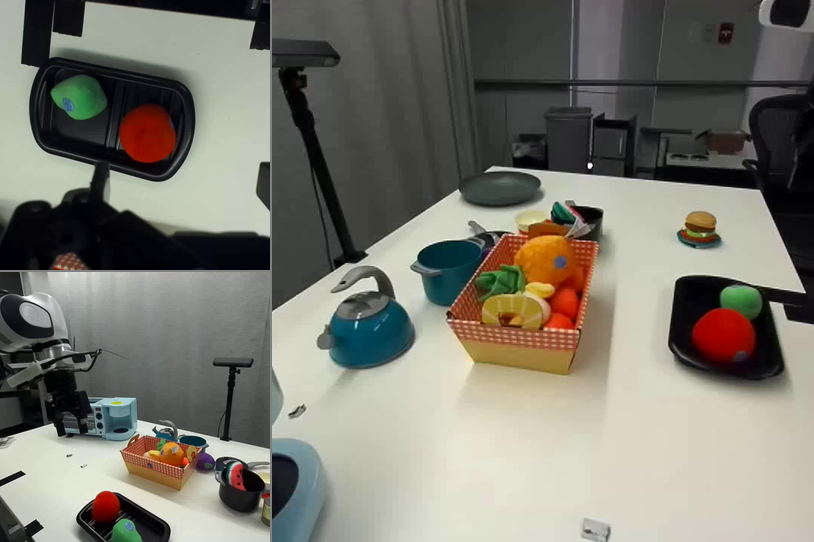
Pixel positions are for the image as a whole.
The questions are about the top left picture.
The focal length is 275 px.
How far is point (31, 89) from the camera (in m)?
0.457
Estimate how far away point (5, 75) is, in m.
0.462
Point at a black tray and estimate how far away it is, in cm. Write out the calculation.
Location: (151, 175)
Edge pixels: (29, 102), (193, 137)
Size in the image = √((193 − 29)² + (137 − 102)²) = 168 px
True size ≈ 25.6 cm
Distance = focal length × true size ÷ size in the image = 275 × 25.6 ÷ 168 = 41.9 cm
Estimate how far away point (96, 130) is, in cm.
44.5
